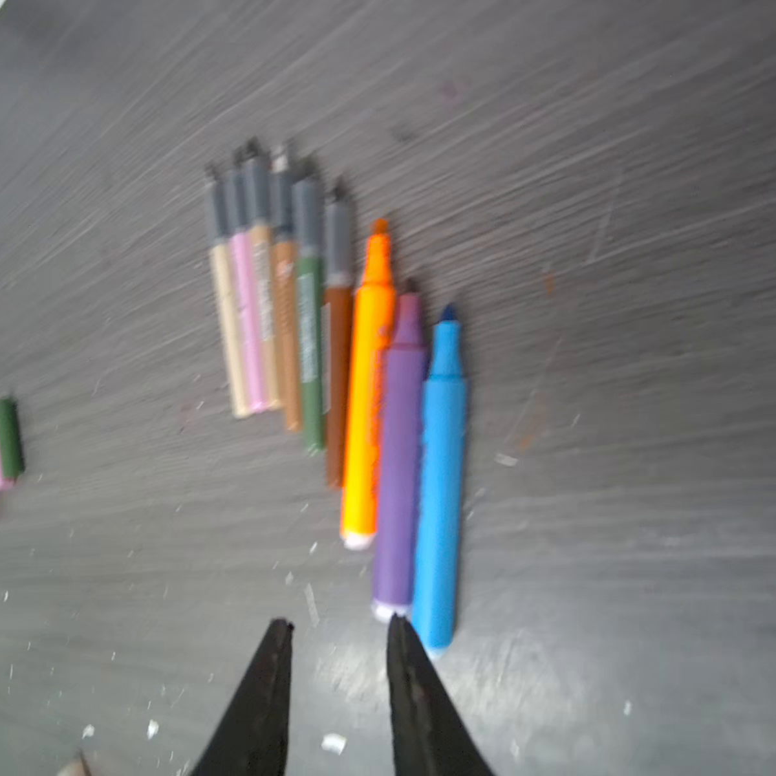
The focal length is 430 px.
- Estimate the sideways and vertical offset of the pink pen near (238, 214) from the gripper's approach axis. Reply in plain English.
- It's 49 mm left and 64 mm up.
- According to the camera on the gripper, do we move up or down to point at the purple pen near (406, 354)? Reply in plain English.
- The gripper should go up.
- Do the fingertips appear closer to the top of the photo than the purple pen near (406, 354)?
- No.
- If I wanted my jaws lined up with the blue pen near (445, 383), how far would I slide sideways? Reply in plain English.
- Best guess: 38 mm right.
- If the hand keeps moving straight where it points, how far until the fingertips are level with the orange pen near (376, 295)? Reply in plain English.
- 107 mm in the pointing direction.
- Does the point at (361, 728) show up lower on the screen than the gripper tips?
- Yes.
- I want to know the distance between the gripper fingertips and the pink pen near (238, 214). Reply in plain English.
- Around 183 mm, I'd say.
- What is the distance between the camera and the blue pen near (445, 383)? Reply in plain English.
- It's roughly 157 mm from the lens.
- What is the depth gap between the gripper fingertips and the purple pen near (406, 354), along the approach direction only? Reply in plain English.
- 90 mm forward.
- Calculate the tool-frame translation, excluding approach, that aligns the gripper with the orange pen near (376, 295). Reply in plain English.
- 15 mm right and 42 mm up.
